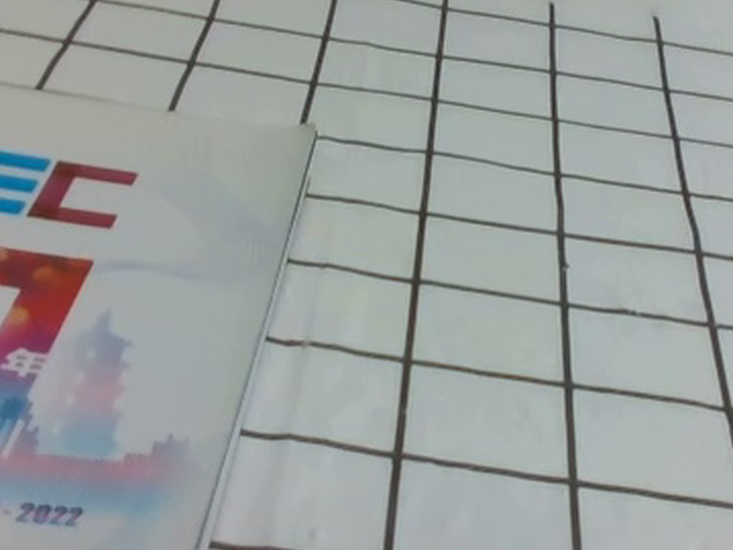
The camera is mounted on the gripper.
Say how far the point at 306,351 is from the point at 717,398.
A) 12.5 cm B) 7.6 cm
A
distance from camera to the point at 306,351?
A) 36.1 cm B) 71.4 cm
A
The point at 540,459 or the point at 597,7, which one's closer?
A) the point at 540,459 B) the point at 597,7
A
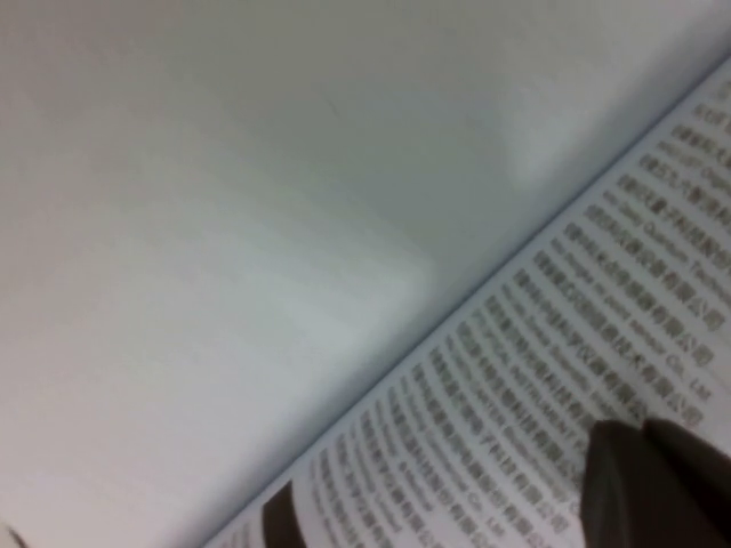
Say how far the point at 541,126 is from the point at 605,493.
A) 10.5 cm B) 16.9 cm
A
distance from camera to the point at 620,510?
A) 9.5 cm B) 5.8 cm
A
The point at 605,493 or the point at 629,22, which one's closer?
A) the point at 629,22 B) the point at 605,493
B
